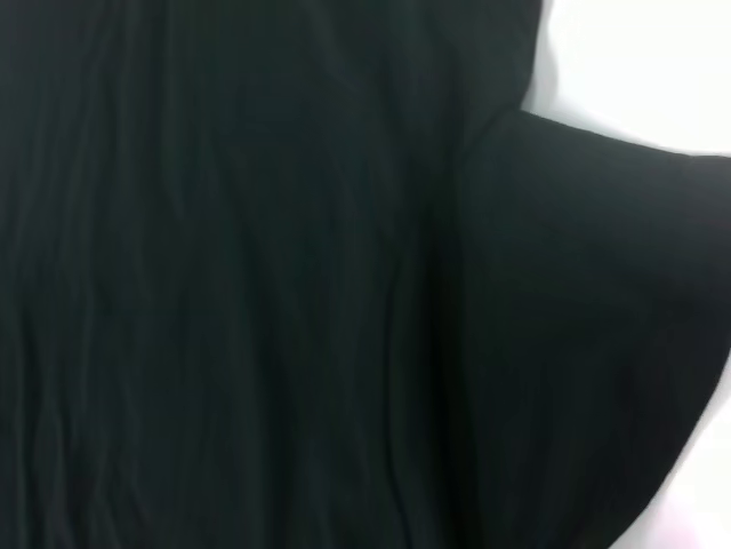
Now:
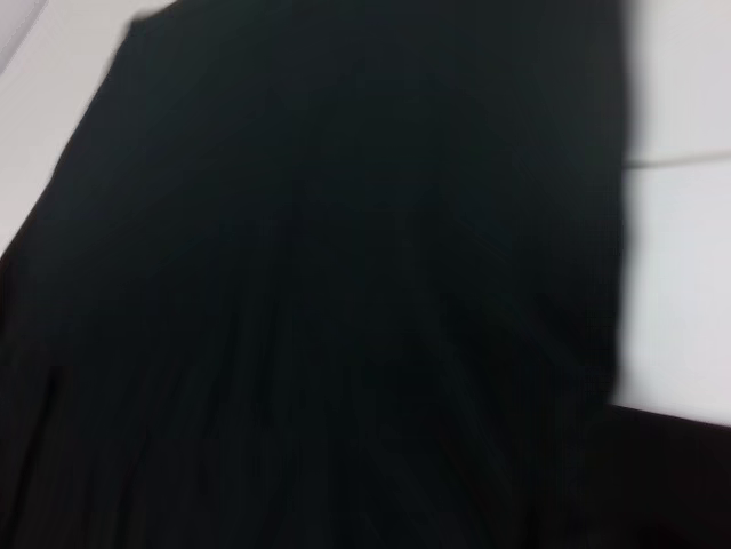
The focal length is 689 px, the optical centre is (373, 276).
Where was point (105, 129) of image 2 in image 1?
out of view
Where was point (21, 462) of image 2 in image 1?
out of view
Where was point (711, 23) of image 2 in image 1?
out of view
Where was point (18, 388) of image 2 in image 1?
out of view
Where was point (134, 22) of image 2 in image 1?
out of view
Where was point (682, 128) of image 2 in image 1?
out of view
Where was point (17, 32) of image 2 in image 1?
out of view
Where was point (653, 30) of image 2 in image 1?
out of view
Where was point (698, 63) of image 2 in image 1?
out of view
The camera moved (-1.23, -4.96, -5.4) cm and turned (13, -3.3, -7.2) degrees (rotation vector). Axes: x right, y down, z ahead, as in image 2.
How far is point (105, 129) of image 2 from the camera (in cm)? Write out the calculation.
Same point in image 1: out of view, so can't triangulate
Estimated depth ≈ 66.9 cm
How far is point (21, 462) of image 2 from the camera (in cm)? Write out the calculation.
Same point in image 1: out of view, so can't triangulate
Estimated depth ≈ 45.9 cm
